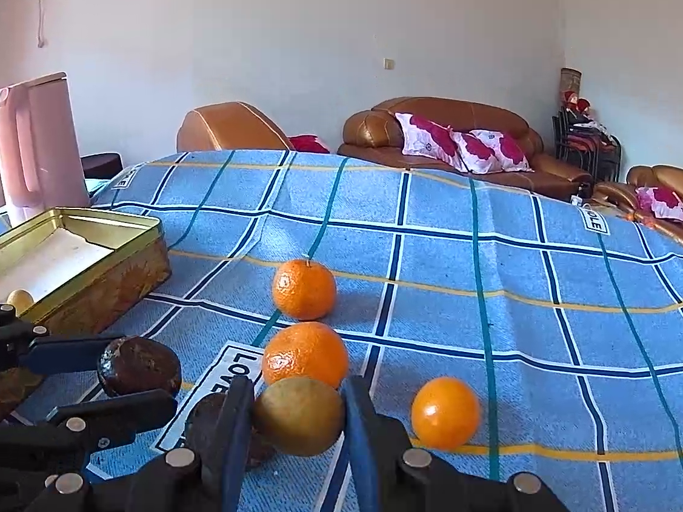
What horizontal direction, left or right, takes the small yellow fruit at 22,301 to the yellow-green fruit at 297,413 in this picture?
right
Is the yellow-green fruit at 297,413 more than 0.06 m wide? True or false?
false
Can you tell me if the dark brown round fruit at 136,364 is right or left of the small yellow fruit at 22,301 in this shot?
right
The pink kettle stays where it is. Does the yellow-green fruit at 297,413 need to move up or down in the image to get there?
up
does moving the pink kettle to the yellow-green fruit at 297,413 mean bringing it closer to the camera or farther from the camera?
closer
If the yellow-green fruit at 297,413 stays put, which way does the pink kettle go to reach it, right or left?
right
